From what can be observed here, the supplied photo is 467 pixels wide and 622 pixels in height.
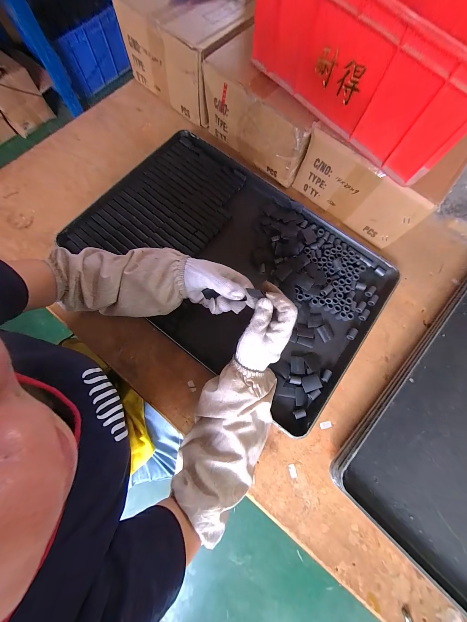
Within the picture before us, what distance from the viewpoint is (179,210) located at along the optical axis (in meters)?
0.475

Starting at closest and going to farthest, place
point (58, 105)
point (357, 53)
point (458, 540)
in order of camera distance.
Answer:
point (357, 53)
point (458, 540)
point (58, 105)

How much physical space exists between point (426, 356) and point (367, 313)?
0.129m

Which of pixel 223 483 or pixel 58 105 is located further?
pixel 58 105

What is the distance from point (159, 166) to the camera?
0.499m

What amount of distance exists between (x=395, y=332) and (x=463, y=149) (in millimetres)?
339

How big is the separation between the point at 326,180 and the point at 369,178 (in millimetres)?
83

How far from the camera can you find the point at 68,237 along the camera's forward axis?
44.7 cm

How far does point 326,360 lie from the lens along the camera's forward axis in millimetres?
415

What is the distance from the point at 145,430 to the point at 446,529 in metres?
0.527

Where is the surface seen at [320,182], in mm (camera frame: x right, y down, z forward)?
(181, -267, 459)

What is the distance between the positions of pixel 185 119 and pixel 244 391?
2.173 feet

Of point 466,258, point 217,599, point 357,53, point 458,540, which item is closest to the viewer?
point 357,53

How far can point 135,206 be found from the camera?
471 mm

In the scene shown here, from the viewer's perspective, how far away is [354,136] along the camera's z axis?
0.367 m

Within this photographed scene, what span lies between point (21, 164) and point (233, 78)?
1.626ft

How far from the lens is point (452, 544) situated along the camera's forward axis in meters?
0.342

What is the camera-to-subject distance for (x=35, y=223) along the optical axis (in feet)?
1.537

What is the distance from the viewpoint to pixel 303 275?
433 millimetres

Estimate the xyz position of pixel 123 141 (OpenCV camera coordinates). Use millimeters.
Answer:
(-269, -413, 539)

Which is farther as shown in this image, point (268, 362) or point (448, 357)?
point (448, 357)

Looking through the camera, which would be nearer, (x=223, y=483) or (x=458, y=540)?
(x=223, y=483)

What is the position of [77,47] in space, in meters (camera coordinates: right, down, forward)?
(-0.982, -1.661, 1.396)
